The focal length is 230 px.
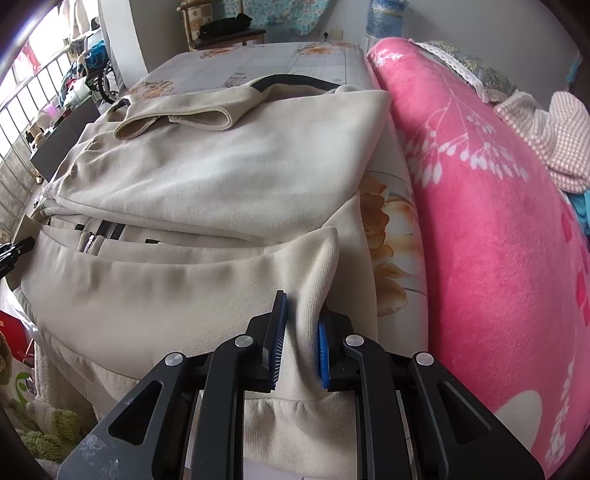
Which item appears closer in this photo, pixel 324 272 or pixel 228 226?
pixel 324 272

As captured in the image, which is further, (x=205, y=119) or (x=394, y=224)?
(x=205, y=119)

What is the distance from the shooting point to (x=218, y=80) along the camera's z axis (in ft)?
1.016

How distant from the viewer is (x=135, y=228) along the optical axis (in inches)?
6.30

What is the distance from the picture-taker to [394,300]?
126 mm

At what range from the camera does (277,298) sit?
107 millimetres

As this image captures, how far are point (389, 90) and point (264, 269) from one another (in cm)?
36.6

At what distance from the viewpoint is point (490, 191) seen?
0.481ft

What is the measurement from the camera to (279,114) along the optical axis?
0.196 meters

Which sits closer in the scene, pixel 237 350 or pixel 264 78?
pixel 237 350

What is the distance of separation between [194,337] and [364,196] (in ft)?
0.487

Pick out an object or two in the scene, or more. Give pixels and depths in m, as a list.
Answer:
- jacket [221, 166]: 0.157 m
- pink floral blanket [479, 221]: 0.141 m

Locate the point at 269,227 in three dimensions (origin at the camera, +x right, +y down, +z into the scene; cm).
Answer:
(-1.9, -0.9, 13.5)

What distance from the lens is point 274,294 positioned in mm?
123

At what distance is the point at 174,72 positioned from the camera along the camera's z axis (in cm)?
36.9

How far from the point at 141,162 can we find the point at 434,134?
0.325m

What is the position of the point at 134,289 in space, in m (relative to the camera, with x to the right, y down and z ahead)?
(-0.122, 0.034, 0.129)

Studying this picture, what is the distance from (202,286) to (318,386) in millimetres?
90
